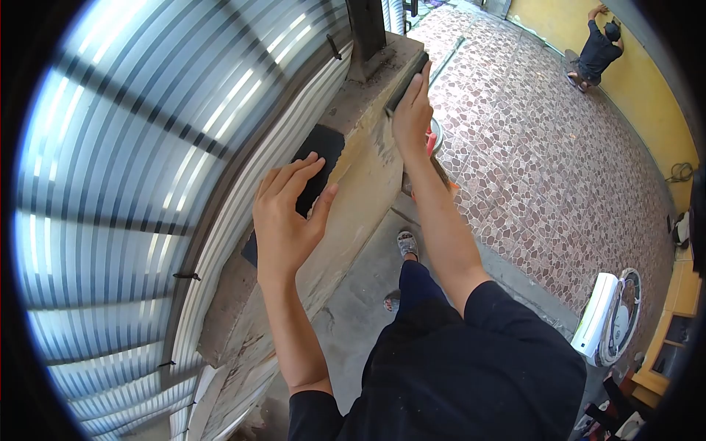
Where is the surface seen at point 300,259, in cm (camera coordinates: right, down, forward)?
(-7.6, 4.7, 26.7)

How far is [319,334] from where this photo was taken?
1372 mm

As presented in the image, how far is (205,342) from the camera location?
1.003 feet

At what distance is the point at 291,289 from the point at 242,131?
0.20 meters

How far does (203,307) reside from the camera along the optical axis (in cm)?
29.9

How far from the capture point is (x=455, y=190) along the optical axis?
56.57 inches

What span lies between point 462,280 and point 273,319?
30.8 centimetres

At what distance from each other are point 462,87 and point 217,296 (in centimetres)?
204.3

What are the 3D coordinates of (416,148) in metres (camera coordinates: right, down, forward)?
(0.090, -0.120, 0.353)

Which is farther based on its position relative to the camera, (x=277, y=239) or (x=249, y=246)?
(x=249, y=246)

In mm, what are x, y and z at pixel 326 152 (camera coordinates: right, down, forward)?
(-50, -95, 301)

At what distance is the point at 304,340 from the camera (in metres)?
0.30

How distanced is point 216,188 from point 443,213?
33.6cm

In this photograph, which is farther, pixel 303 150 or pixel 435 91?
pixel 435 91

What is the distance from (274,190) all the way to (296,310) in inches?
6.57

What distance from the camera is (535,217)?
1.29 metres

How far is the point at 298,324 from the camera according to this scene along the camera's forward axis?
11.43 inches

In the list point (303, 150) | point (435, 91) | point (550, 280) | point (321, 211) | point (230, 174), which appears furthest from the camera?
point (435, 91)

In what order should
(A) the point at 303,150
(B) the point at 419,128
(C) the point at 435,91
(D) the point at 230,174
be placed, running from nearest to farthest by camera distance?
1. (D) the point at 230,174
2. (A) the point at 303,150
3. (B) the point at 419,128
4. (C) the point at 435,91

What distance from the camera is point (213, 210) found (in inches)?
8.76

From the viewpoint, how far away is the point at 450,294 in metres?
0.37

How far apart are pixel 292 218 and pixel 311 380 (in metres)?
0.28
